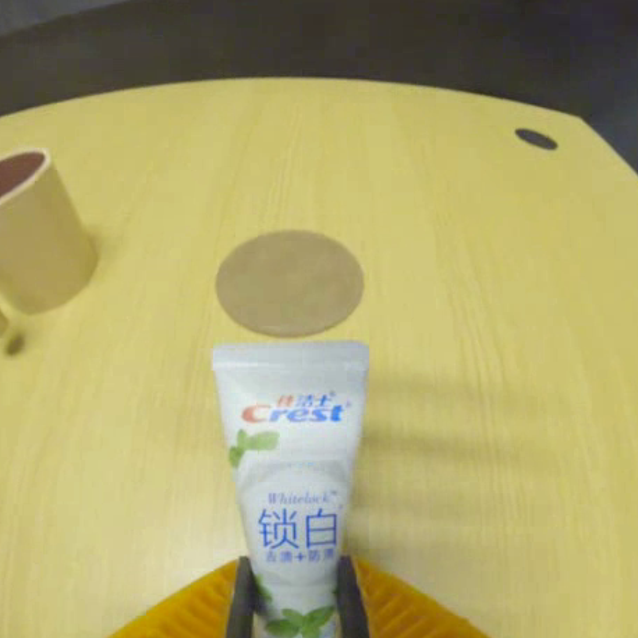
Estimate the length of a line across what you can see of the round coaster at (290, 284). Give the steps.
Physical size ~ 9.2 cm
Opposite edges: (215, 284), (364, 284)
Apparent size = 364 - 215 = 149 px
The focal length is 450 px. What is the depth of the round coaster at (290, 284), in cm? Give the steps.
Distance from the camera = focal length * physical size / apparent size = 450 * 9.2 / 149 = 27.8 cm
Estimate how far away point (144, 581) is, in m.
0.18
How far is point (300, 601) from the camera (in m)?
0.12
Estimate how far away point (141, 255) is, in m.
0.29
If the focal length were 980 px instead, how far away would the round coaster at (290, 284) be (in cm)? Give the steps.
Distance from the camera = focal length * physical size / apparent size = 980 * 9.2 / 149 = 60.5 cm
